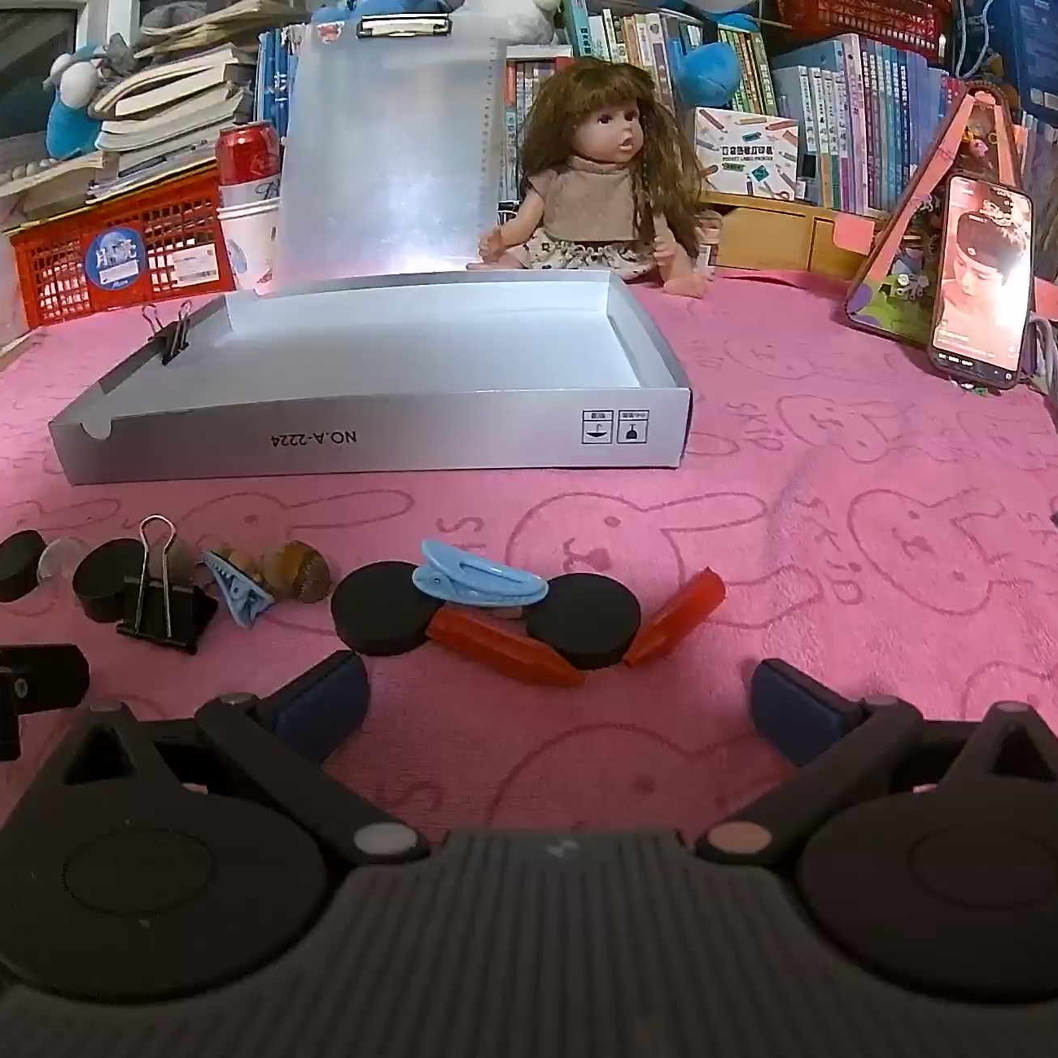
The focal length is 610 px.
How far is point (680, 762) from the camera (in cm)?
13.9
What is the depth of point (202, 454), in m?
0.225
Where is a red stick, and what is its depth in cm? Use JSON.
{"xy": [505, 640], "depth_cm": 15.9}
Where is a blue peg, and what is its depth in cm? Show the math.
Location: (481, 580)
Edge pixels: (422, 564), (536, 603)
Size in the image = √((536 - 422)² + (603 - 564)²) = 120 px
True size ≈ 3.5 cm
Depth = focal length · true size / size in the image = 610 · 3.5 / 120 = 17.8 cm
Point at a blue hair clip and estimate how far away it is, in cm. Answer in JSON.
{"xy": [237, 591], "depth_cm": 16.5}
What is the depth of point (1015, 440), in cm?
30.5
